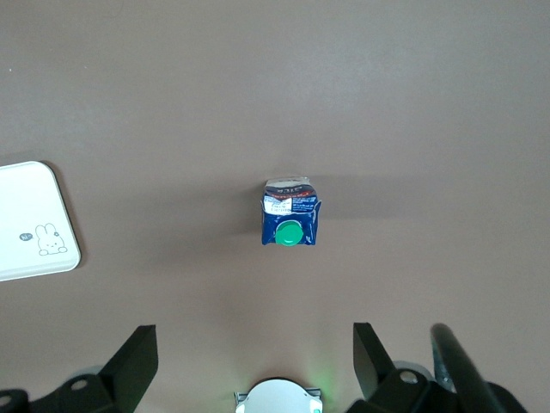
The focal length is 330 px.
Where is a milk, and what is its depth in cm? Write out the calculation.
Pixel: (290, 215)
Edge pixels: (262, 211), (318, 211)
Size in the image = 318 − 262 = 56 px
Physical size ≈ 6.9 cm
Distance from the camera = focal length × physical size ÷ size in the image = 330 × 6.9 ÷ 56 = 40.7 cm
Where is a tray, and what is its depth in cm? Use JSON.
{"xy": [30, 206], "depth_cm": 63.3}
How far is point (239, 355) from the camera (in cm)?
70.1
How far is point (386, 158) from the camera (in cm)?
58.3
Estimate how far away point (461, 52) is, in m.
0.534
